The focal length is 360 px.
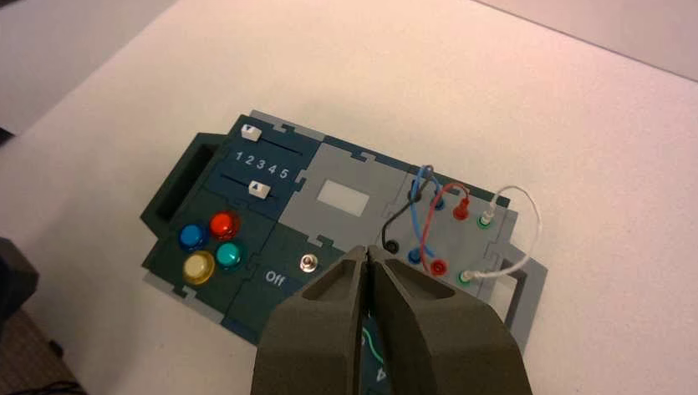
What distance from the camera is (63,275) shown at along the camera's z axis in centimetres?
46.2

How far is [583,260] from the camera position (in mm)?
383

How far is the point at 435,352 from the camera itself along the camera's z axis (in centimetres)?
7.0

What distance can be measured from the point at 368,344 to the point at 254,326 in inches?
4.13

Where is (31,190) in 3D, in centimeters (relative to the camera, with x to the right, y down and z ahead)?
(-48.0, -1.0, 52.6)

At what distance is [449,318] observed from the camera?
0.080 m

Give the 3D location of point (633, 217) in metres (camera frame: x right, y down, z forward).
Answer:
(0.314, 0.022, 0.393)

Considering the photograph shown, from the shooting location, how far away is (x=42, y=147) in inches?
21.95

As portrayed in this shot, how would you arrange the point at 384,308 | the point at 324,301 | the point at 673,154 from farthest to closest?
the point at 673,154 > the point at 384,308 > the point at 324,301

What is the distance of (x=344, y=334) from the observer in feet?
0.238

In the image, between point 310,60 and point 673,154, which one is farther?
point 310,60

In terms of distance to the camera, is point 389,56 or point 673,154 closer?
point 673,154

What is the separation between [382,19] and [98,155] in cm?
48.8

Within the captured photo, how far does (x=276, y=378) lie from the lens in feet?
0.223

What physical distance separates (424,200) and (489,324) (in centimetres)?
26.8

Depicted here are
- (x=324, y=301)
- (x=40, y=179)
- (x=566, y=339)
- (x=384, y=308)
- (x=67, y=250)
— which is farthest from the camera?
(x=40, y=179)

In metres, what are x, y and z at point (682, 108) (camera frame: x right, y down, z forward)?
(0.406, -0.108, 0.436)

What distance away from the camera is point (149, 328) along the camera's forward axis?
0.418 meters

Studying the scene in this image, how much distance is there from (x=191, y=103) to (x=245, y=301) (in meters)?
0.359

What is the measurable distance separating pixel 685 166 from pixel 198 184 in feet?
1.798

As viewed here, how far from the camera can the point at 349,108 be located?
0.502 metres

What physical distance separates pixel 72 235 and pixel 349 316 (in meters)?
0.559

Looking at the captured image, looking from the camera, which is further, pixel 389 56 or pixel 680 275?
pixel 389 56
